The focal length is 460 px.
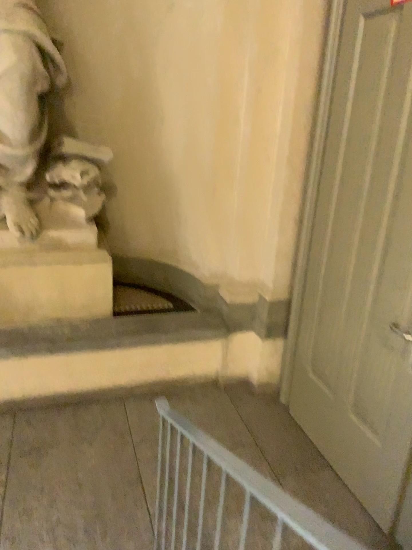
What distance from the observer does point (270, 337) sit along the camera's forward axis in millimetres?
3330

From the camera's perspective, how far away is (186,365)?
11.0 ft

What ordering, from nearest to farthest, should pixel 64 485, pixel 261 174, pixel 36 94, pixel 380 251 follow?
1. pixel 380 251
2. pixel 64 485
3. pixel 36 94
4. pixel 261 174

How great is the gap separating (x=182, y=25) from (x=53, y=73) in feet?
3.50

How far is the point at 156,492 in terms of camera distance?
6.88 feet

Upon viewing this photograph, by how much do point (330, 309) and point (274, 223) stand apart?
30.0 inches

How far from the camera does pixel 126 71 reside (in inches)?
139

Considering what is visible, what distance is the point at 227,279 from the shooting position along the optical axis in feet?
11.2

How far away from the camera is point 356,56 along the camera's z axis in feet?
7.57

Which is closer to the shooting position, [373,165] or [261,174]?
[373,165]

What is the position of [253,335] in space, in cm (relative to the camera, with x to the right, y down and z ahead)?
(34, 46, 338)

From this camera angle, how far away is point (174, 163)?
3574 mm

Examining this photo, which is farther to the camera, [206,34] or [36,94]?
[206,34]

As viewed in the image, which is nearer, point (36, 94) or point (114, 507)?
point (114, 507)

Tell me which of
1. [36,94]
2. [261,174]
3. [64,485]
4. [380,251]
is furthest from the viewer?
[261,174]

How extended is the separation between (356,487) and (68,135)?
10.6 ft

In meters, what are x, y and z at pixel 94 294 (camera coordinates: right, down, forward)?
(-0.79, 0.15, 3.21)

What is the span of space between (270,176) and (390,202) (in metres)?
1.08

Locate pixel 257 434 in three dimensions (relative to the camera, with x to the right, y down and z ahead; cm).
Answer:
(33, 104, 295)

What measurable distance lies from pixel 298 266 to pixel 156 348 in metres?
1.13

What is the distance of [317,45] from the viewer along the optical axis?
2.75m

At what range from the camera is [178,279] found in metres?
3.74

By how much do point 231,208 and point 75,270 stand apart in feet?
3.82
